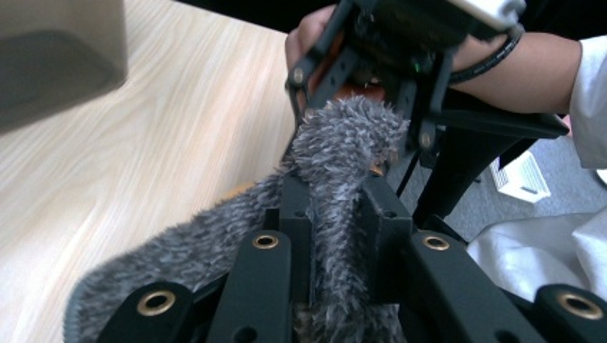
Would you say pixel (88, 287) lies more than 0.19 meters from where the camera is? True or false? False
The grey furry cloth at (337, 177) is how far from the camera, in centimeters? That's 10.0 centimeters.
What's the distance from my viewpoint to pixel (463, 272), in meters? Depth: 0.061 meters.
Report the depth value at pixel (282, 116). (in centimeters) Approximately 34.4 centimeters.
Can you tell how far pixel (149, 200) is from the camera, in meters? That's 0.241 meters.
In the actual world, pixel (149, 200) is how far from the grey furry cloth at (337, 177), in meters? Roughly 0.194 meters in a straight line.
